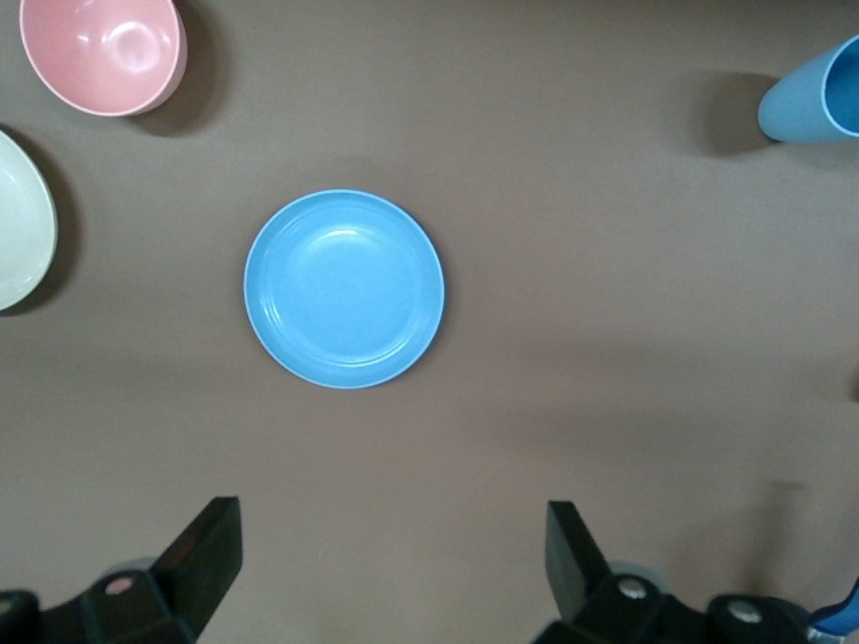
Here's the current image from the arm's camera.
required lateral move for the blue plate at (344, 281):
left
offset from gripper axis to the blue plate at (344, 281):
0.076 metres left, then 0.060 metres up
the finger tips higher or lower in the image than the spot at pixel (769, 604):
higher
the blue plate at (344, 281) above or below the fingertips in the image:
above
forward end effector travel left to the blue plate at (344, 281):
0.379 metres
